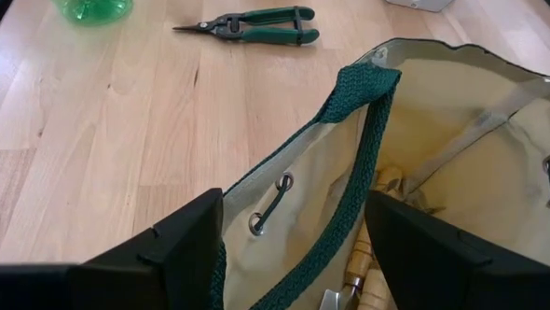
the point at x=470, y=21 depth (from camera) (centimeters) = 39.7
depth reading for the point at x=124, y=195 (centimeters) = 24.6
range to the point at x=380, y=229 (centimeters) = 9.4
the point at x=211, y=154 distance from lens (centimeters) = 27.1
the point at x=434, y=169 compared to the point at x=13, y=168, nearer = point at x=434, y=169
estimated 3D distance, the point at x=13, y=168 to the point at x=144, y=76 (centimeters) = 14.2
